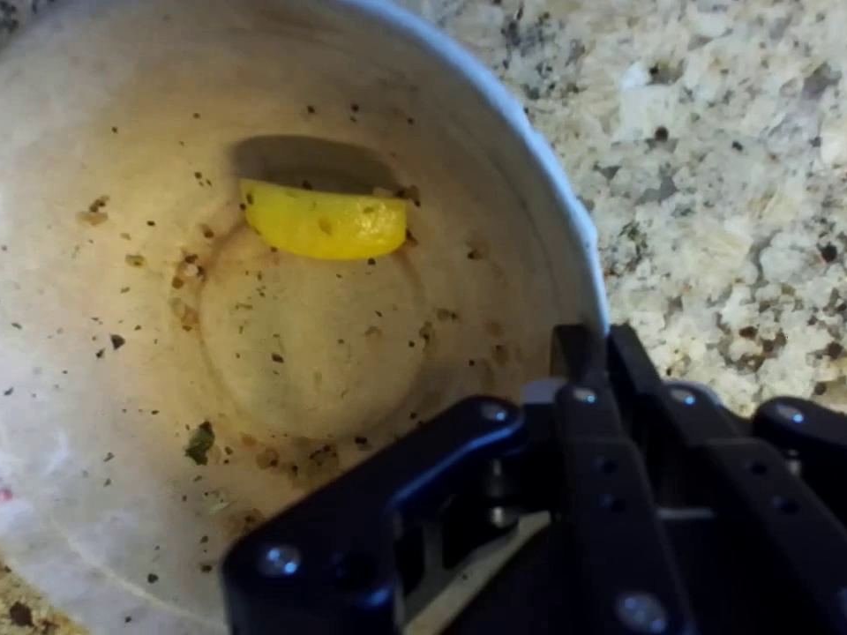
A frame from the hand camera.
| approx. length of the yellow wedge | 52 mm |
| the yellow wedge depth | 200 mm |
